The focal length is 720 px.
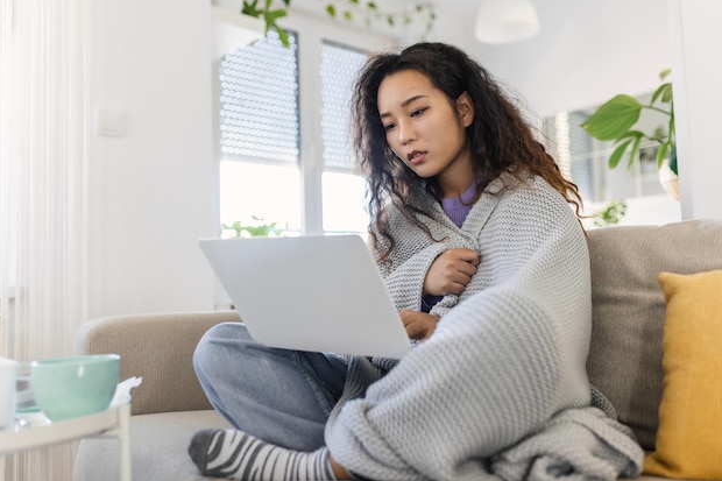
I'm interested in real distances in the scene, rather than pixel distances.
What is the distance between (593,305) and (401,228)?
0.40 meters

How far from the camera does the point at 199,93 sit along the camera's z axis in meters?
2.36

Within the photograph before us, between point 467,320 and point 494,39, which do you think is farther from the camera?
point 494,39

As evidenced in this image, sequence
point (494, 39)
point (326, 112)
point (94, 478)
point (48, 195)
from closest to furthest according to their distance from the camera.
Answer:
point (94, 478), point (48, 195), point (494, 39), point (326, 112)

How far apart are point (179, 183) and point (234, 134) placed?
0.92m

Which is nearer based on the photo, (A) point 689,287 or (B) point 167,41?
(A) point 689,287

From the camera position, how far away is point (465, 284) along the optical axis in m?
1.21

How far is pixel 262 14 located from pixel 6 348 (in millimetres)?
1489

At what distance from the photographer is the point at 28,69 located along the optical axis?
195 cm

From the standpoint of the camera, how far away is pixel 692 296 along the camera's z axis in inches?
39.7

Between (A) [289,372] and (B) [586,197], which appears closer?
(A) [289,372]

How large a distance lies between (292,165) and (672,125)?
1831 millimetres

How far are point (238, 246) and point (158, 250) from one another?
127cm

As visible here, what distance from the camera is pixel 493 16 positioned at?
9.63 ft

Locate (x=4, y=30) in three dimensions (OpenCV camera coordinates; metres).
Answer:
(-0.96, -0.56, 1.92)

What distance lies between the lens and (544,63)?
4074 millimetres

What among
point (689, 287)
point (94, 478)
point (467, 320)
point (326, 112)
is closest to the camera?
point (467, 320)

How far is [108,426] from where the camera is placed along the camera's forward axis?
2.95 feet

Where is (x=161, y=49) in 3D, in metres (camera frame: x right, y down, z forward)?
(-0.63, -0.61, 2.27)

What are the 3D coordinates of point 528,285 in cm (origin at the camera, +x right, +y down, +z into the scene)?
(23, 6, 97)

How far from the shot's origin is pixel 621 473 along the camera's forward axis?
914mm

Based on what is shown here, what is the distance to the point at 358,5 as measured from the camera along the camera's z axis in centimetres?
373

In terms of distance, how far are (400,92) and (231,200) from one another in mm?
1851
